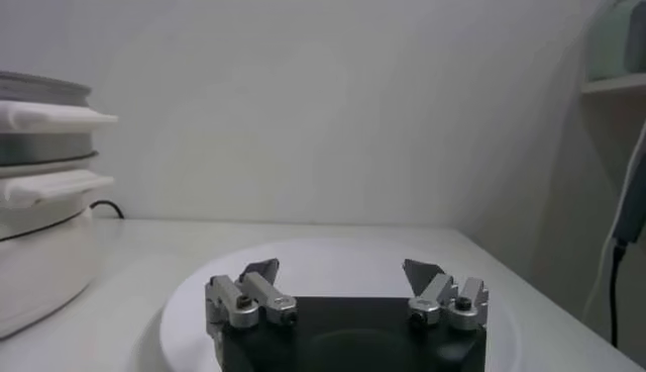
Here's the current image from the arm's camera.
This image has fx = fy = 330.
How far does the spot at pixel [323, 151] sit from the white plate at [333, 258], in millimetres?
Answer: Approximately 240 millimeters.
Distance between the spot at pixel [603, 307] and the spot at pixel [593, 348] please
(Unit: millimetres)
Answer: Approximately 344 millimeters.
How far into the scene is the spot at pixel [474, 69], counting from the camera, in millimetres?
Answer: Approximately 596 millimeters.
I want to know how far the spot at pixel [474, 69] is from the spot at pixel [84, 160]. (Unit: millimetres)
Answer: Approximately 609 millimeters.
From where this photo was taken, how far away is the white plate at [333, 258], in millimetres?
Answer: Approximately 441 millimeters.
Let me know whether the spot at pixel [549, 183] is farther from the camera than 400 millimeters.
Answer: Yep.
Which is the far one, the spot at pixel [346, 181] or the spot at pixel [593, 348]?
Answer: The spot at pixel [346, 181].
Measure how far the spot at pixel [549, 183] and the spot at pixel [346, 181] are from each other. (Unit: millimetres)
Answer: Approximately 402 millimeters.
